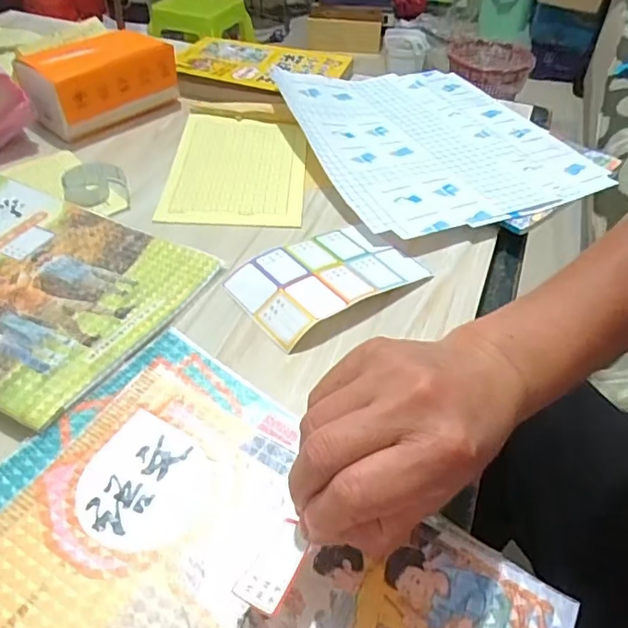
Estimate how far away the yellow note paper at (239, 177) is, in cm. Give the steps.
Edges: (167, 176), (305, 176)
Physical span ≈ 13.5 cm
Span in pixels = 305 - 167 = 138 px
Focal length ≈ 550 px
Distance from the camera = focal length × physical span / span in pixels = 550 × 13.5 / 138 = 53.8 cm
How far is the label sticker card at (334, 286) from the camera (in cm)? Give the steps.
Edges: (225, 287), (431, 274)
Physical span ≈ 15.9 cm
Span in pixels = √((431 - 225)² + (287 - 274)²) = 206 px
Distance from the camera = focal length × physical span / span in pixels = 550 × 15.9 / 206 = 42.5 cm
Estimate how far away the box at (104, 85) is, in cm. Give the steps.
Edges: (22, 89), (173, 49)
Physical span ≈ 17.1 cm
Span in pixels = √((173 - 22)² + (89 - 49)²) = 156 px
Distance from the camera = focal length × physical span / span in pixels = 550 × 17.1 / 156 = 60.3 cm
